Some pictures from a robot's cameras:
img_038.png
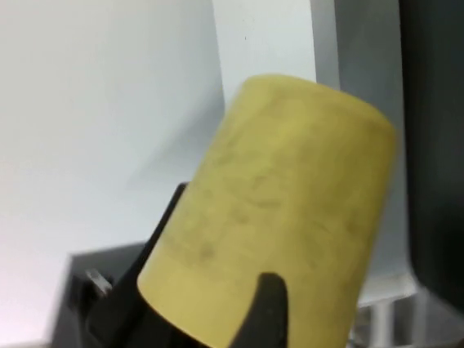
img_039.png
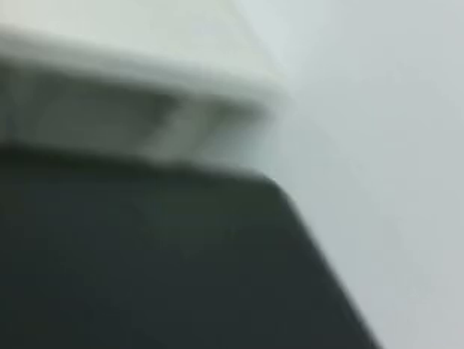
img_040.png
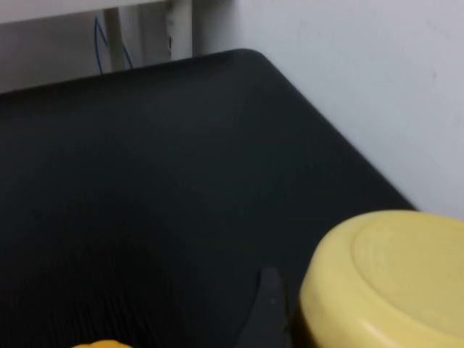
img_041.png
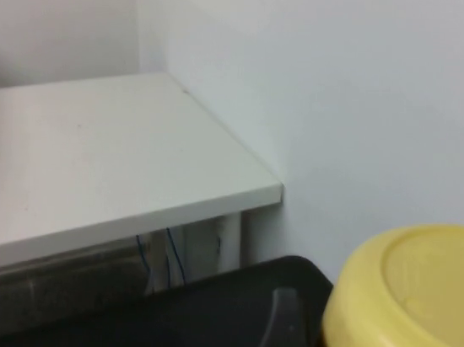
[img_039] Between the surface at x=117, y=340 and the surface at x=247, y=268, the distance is 19.8 cm.
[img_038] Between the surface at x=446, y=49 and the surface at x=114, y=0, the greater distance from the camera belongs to the surface at x=114, y=0.
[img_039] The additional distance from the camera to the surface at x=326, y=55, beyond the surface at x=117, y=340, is 25.8 cm.
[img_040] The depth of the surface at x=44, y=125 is 43.8 cm.
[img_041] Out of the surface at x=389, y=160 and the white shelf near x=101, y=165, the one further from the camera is the white shelf near x=101, y=165.
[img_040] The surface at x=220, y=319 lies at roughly 31.0 cm from the camera.
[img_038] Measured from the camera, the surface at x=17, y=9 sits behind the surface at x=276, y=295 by 87.4 cm.
